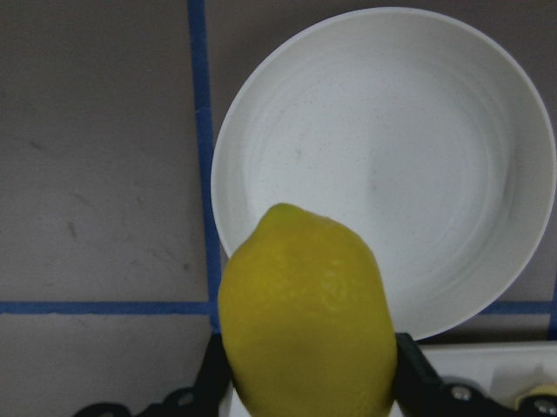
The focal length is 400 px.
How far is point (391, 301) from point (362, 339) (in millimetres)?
159

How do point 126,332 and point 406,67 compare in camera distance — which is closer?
point 406,67

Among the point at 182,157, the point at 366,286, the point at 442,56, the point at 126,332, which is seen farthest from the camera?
the point at 126,332

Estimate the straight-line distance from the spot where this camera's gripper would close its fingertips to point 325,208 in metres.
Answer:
0.117

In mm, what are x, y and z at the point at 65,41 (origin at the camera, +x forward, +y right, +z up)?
(241, -128, 100)

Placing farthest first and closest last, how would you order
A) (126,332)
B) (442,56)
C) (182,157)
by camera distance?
1. (126,332)
2. (182,157)
3. (442,56)

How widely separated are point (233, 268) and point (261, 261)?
0.042ft

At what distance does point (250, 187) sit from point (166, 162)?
0.056 metres

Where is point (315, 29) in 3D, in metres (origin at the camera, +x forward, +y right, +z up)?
(0.212, 0.018, 0.094)

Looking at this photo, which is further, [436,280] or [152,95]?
[436,280]

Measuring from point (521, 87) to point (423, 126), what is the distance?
0.180 feet

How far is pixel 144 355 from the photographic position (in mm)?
294

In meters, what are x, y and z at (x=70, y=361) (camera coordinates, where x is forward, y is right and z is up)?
(0.297, -0.154, -0.113)

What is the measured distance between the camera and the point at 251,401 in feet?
0.433

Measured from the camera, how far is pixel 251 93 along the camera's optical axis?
225 millimetres

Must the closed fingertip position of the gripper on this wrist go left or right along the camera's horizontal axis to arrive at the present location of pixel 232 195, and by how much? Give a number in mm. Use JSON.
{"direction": "left", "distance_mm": 41}

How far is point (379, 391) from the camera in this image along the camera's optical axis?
129 millimetres

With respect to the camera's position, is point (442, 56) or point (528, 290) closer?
point (442, 56)

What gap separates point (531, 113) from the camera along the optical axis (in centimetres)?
22.8

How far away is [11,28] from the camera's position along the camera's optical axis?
0.787ft

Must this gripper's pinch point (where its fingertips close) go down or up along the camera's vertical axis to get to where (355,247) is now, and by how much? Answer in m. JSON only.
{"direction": "up", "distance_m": 0.044}

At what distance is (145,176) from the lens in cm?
26.1

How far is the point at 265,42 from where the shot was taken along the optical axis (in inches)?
9.44

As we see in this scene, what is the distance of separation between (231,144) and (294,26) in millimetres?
79

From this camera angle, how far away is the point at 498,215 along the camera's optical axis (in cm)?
25.6

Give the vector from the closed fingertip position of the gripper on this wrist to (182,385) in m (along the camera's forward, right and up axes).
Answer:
(0.140, -0.084, -0.074)

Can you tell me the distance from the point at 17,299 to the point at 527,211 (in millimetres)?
343
